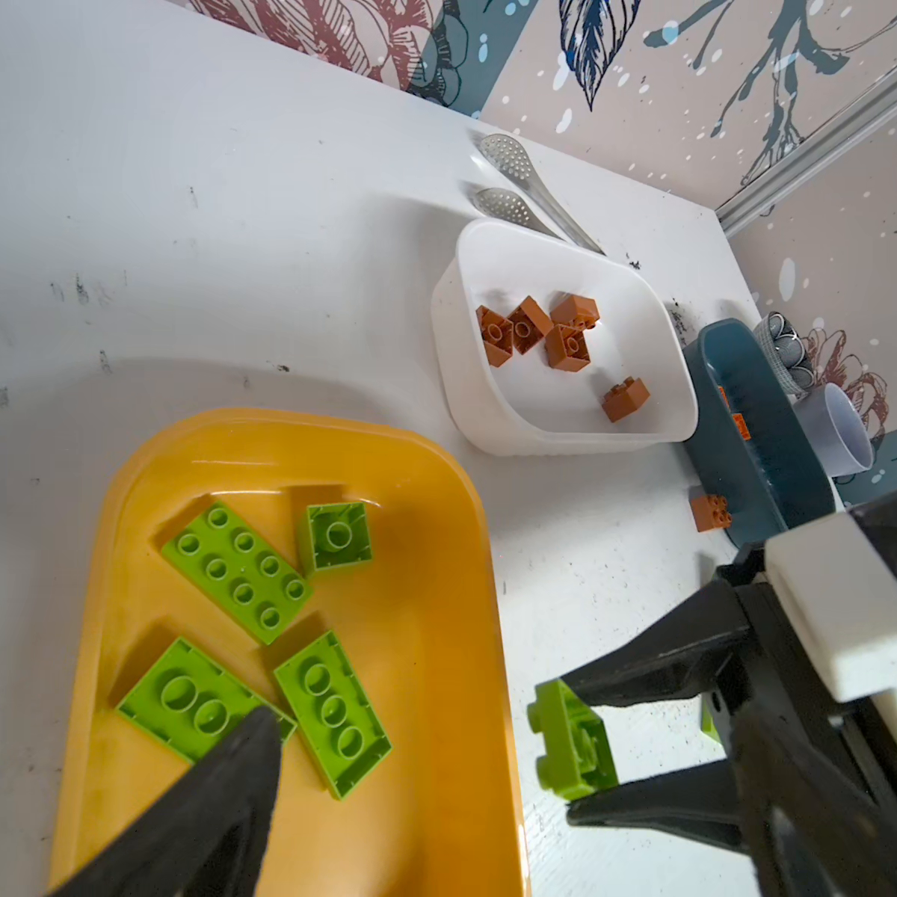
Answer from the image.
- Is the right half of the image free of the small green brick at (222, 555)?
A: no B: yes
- B
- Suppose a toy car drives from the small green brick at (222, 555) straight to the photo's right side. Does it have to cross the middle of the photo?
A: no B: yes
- B
